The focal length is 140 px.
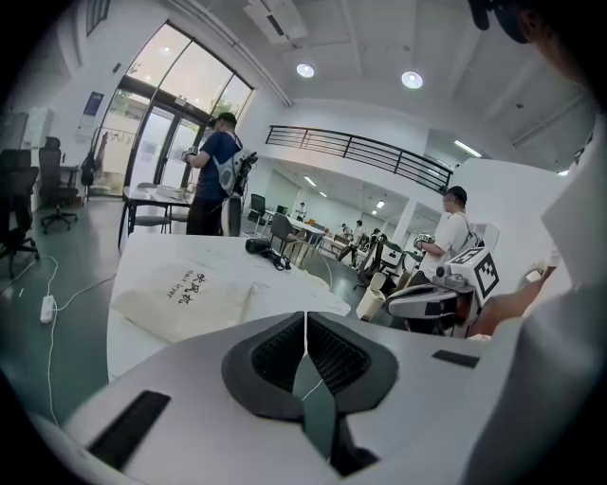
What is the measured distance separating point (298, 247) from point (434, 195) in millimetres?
3961

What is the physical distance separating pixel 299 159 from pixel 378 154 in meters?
2.480

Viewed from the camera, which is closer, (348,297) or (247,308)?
(247,308)

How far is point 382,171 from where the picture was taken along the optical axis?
3.538 metres

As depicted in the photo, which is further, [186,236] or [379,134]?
[379,134]

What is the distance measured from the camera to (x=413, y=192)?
326.0 cm

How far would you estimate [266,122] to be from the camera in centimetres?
442.5

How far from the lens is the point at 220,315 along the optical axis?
0.869 ft

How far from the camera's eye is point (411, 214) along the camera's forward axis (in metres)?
3.303

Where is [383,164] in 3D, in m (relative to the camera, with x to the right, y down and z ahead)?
(2.270, -2.237, 3.550)

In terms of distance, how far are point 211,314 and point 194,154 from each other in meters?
1.355

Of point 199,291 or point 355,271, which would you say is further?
point 355,271

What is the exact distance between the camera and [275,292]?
0.490 metres

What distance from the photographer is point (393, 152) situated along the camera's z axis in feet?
11.185

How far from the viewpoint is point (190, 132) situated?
8.976 ft

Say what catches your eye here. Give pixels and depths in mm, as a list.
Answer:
- black balcony railing (360,151): 3751 mm

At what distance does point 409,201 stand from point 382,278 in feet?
9.243

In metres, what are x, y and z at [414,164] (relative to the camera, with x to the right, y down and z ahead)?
(3.156, -2.224, 3.227)
